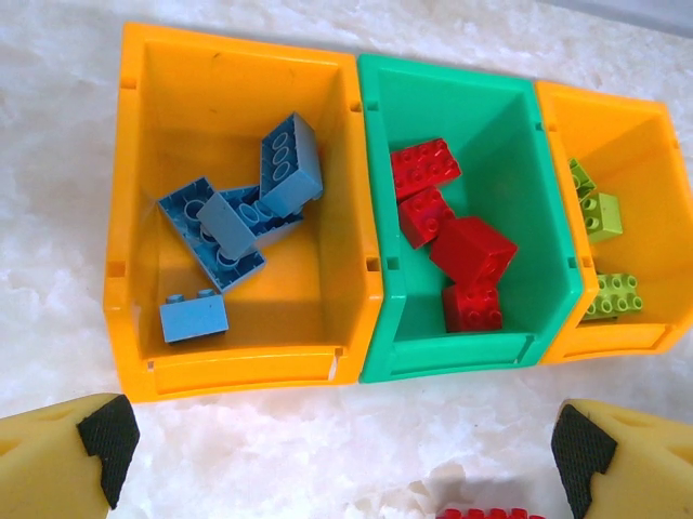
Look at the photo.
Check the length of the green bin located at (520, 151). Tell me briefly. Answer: 18.3 cm, roughly.
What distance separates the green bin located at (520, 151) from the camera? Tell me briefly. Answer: About 27.2 cm.
